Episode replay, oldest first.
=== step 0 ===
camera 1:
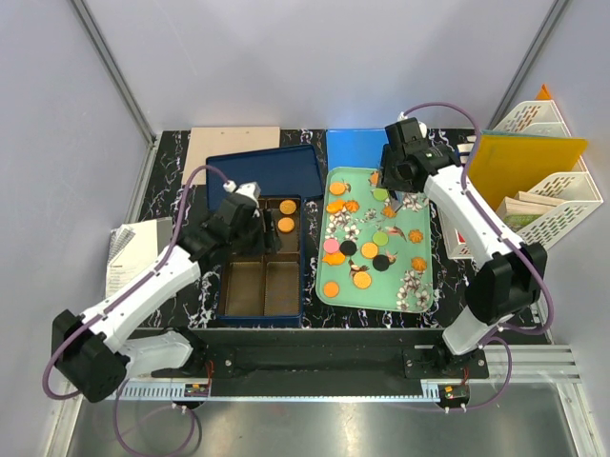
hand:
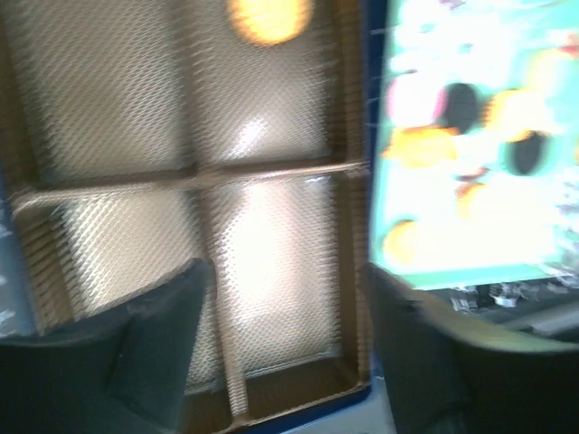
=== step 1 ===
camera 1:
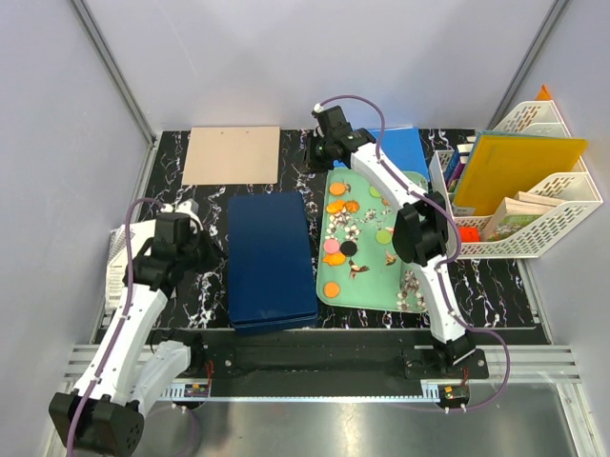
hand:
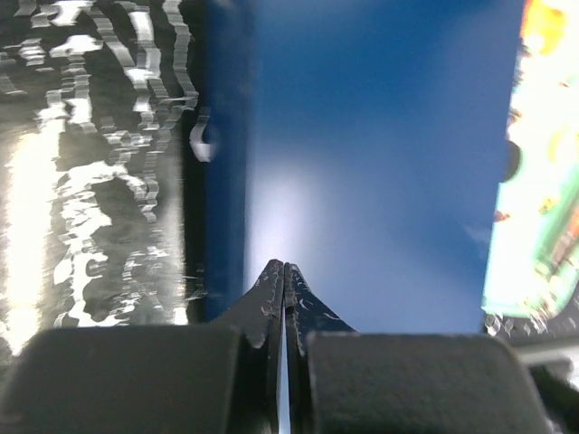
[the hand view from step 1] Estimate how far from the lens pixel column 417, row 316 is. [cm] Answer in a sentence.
Relative to the camera, pixel column 417, row 316 sits at a depth of 25.7 cm.
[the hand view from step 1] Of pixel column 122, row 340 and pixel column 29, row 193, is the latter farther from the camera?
yes
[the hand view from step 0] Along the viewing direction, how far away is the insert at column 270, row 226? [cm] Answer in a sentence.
Looking through the camera, the insert at column 270, row 226 is about 27.4 cm away.
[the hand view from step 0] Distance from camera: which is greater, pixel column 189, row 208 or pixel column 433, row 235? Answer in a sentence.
Between pixel column 189, row 208 and pixel column 433, row 235, the one lying at greater depth is pixel column 433, row 235.
